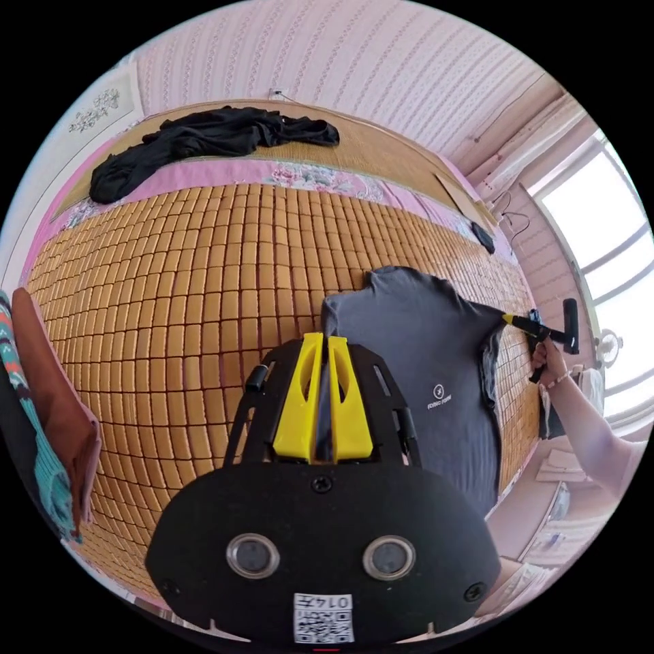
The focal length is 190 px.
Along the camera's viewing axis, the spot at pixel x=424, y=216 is 48 centimeters out.
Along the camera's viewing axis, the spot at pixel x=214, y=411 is 19 centimeters out.
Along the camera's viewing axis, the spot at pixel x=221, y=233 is 26 centimeters out.
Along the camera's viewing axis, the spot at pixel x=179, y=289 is 21 centimeters out.
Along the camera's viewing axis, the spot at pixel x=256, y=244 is 27 centimeters out.
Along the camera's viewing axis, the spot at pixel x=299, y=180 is 36 centimeters out.
